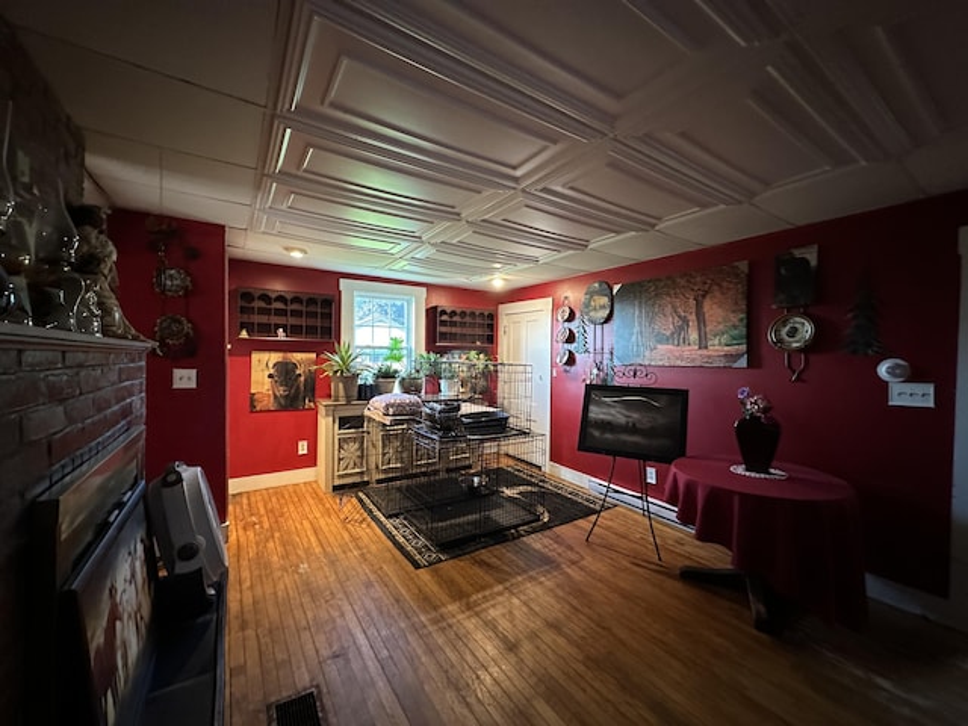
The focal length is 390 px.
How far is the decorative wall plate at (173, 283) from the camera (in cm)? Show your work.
Opposite edges: (153, 281), (192, 281)
Physical size ≈ 25.1 cm
Apparent size = 192 - 153 = 39 px
Distance from the camera = focal length × physical size / apparent size = 390 × 25.1 / 39 = 251.0 cm
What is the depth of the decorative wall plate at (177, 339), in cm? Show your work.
Opposite edges: (175, 314), (175, 359)
Physical size ≈ 29.0 cm
Apparent size = 359 - 314 = 45 px
Distance from the camera = focal length × physical size / apparent size = 390 × 29.0 / 45 = 251.3 cm
